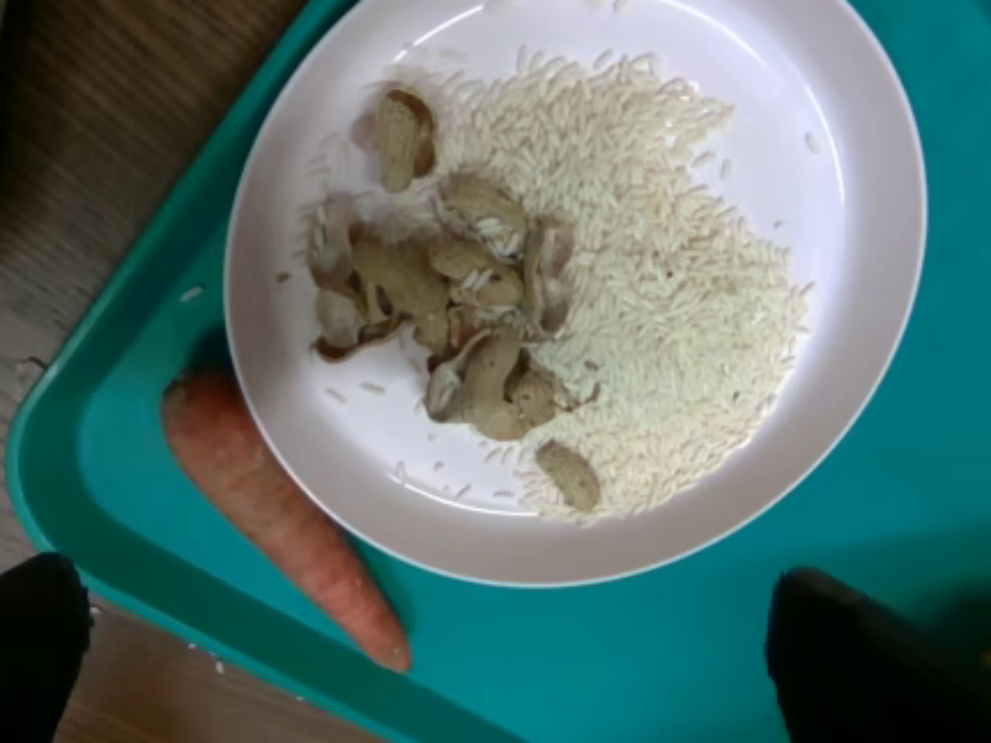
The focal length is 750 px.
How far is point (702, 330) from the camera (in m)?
0.212
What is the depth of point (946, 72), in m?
0.204
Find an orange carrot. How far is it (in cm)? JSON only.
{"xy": [221, 452], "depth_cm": 19.6}
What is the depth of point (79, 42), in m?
0.183
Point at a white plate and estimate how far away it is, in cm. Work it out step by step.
Position in the image: (746, 26)
Endpoints: (228, 250), (920, 250)
Size in the image = 920 - 228 = 692 px
True size ≈ 18.2 cm
Distance from the camera = focal length × true size / size in the image = 750 × 18.2 / 692 = 19.7 cm
